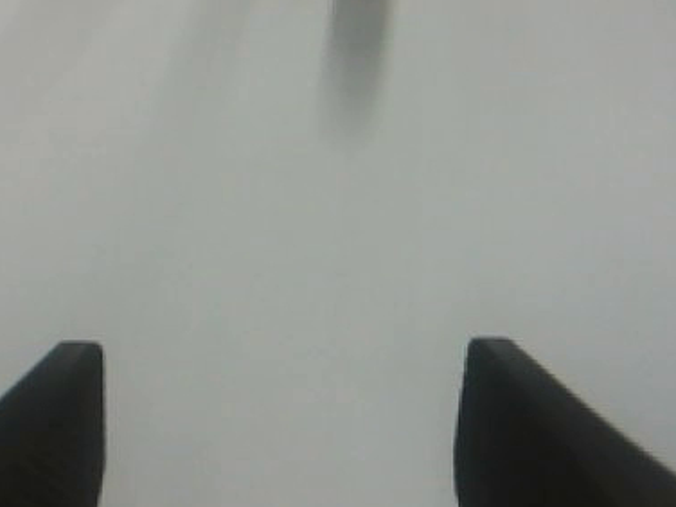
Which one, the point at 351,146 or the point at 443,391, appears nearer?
the point at 443,391

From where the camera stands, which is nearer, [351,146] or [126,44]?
[351,146]

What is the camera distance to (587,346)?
385mm

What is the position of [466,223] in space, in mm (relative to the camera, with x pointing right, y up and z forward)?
(59, 14, 418)

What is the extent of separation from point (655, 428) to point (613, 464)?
29.6 centimetres

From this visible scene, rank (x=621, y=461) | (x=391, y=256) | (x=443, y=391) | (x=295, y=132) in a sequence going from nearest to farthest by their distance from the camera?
(x=621, y=461) → (x=443, y=391) → (x=391, y=256) → (x=295, y=132)

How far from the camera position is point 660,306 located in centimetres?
39.6

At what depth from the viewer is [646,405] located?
37.2 cm

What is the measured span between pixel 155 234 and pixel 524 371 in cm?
32.3

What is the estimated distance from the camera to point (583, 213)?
423 mm

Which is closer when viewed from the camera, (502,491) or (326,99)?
(502,491)

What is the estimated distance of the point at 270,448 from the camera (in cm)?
36.1

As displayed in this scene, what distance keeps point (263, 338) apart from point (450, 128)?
0.15 metres

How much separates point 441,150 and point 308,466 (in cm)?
17.0

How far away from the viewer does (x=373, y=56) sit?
479 mm

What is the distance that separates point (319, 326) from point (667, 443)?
0.14 metres

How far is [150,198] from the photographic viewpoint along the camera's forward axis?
0.43m

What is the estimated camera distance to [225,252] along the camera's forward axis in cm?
40.9

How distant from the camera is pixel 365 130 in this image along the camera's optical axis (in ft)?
1.48

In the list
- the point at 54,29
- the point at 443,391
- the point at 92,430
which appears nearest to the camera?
the point at 92,430

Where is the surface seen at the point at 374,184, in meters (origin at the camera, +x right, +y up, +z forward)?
(0.018, 0.033, 0.431)

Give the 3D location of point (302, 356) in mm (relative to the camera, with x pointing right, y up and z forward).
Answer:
(-15, -43, 382)

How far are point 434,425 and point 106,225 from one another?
174mm
